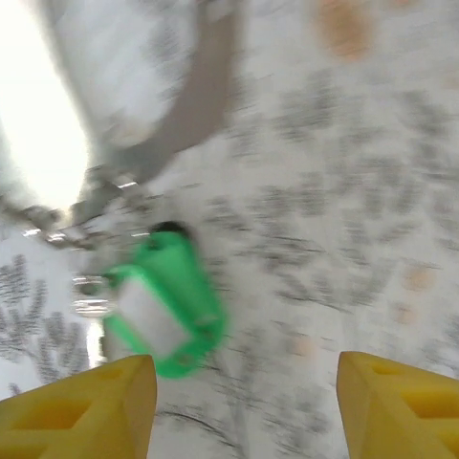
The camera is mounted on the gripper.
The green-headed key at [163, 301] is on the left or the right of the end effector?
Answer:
Left
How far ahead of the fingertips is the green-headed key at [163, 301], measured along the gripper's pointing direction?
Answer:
0.039 m
